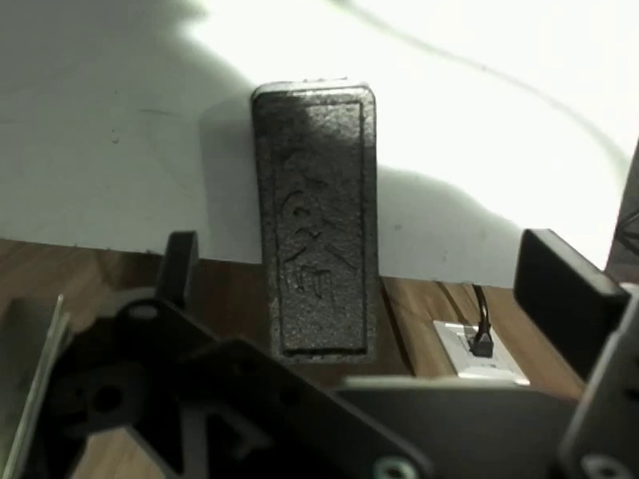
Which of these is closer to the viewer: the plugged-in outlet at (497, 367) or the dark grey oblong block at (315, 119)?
dark grey oblong block
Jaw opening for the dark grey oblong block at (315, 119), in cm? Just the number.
4.7
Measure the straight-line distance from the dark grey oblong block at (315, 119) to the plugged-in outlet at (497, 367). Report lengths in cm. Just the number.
62.8
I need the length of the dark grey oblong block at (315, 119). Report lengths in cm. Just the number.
12.2
